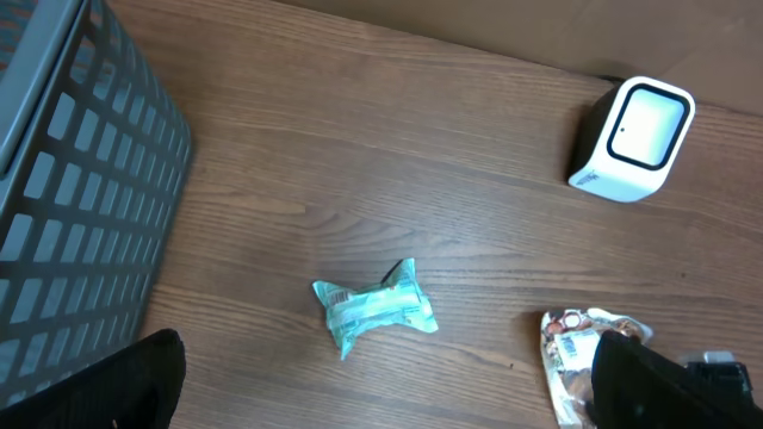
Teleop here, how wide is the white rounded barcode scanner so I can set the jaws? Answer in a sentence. That'd be about 109 mm.
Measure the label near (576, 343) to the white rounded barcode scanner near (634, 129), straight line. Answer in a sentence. It's about 244 mm.
